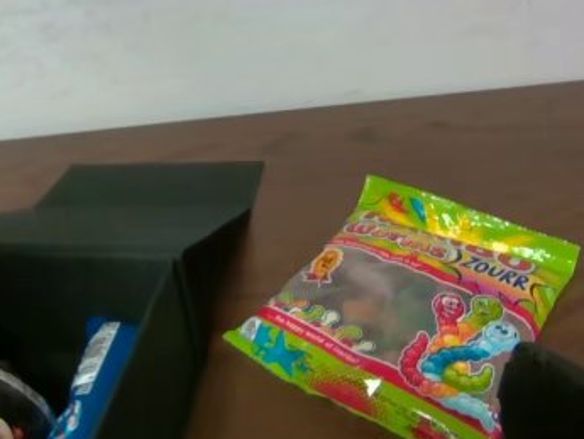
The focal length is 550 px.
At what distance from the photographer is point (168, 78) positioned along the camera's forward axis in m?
0.582

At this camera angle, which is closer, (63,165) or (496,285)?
(496,285)

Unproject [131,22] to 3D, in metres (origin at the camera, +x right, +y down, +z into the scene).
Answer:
(-0.168, -0.205, 0.547)

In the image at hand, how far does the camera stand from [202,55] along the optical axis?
0.570 metres

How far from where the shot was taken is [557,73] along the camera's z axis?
1.983ft

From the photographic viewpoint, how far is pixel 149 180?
0.498m

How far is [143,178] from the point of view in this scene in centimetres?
50.3

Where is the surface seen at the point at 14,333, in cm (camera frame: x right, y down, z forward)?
(-17.0, 7.0, 32.4)

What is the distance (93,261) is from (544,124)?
43.2cm

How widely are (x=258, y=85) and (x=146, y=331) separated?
416 mm

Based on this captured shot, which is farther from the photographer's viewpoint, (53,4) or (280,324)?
(53,4)

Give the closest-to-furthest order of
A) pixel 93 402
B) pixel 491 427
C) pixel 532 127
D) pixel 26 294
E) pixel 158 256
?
pixel 93 402, pixel 491 427, pixel 158 256, pixel 26 294, pixel 532 127

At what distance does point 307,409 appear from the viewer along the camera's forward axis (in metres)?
0.289

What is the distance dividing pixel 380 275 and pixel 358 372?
0.219 feet

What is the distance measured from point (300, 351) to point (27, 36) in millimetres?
464

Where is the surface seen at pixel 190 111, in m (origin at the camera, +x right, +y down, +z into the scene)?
(-0.115, -0.122, 0.604)

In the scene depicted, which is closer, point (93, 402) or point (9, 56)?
point (93, 402)

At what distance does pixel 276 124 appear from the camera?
1.890ft

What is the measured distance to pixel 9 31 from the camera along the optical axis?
543 mm

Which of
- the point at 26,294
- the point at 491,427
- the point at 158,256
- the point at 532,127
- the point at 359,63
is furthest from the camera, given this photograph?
the point at 359,63

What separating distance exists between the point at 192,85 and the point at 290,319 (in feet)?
1.182

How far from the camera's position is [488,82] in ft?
1.987

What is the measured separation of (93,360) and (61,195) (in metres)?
0.272
